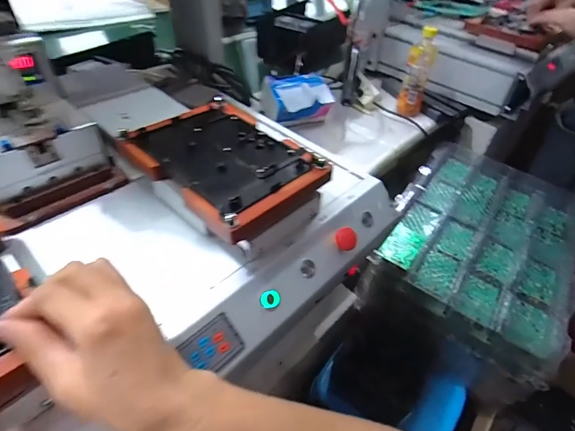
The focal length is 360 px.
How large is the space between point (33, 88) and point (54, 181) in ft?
0.372

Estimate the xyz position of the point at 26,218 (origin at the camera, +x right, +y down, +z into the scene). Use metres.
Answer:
(-0.289, 0.004, 0.422)

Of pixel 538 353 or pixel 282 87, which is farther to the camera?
pixel 282 87

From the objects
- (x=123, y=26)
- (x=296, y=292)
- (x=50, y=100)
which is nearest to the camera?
(x=296, y=292)

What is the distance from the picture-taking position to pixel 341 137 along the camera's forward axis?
86.0cm

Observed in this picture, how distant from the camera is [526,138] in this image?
1126mm

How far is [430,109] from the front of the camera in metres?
0.908

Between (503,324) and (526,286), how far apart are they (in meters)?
0.126

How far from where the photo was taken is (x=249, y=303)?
37.0cm

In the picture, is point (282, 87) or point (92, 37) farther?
point (92, 37)

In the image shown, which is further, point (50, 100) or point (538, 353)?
point (538, 353)

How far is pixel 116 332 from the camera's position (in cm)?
23.1

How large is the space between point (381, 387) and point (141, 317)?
585 mm

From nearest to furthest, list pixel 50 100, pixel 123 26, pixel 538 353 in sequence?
pixel 50 100, pixel 538 353, pixel 123 26

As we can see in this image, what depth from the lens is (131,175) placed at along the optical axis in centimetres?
49.7

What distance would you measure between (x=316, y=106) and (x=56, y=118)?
0.541 metres

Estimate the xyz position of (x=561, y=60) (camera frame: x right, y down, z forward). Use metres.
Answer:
(0.709, -0.401, 0.869)

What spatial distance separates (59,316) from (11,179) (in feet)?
0.826

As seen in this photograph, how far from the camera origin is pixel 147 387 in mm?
229

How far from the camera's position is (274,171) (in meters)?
0.410

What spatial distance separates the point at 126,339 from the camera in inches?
9.13

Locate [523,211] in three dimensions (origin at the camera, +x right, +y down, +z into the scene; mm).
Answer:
(541, -9, 777)

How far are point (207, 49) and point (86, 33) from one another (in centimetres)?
104.0
